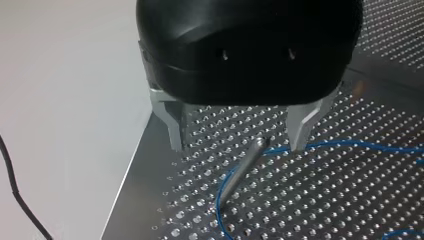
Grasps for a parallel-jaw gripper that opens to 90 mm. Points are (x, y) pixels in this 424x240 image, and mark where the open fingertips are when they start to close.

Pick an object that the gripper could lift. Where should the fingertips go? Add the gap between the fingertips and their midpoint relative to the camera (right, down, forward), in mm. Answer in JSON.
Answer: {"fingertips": [[241, 143], [257, 177]], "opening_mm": 33, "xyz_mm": [28, 26, 254]}

